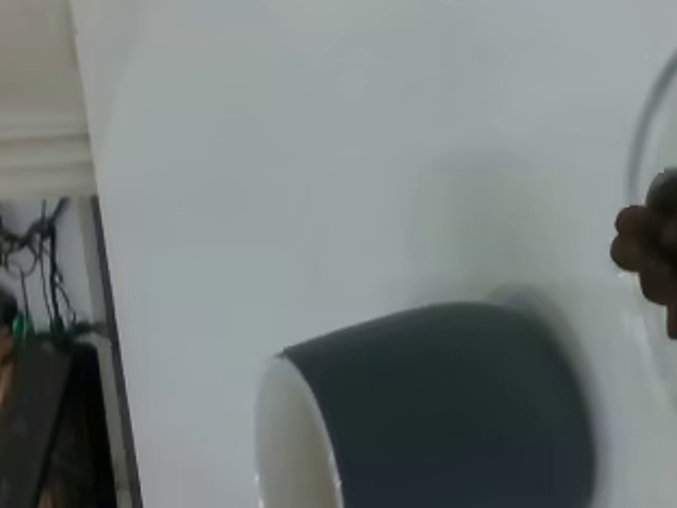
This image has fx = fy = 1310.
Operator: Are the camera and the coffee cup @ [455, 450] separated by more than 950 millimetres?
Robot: No.
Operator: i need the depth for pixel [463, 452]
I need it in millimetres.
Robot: 384 millimetres from the camera.
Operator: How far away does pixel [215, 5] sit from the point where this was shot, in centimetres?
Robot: Around 67.3 centimetres.
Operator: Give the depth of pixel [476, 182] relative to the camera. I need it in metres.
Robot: It's roughly 0.450 metres from the lens.
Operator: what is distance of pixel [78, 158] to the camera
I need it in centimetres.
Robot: Estimated at 101.8 centimetres.
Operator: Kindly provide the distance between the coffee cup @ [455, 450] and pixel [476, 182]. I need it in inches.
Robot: About 4.2 inches apart.
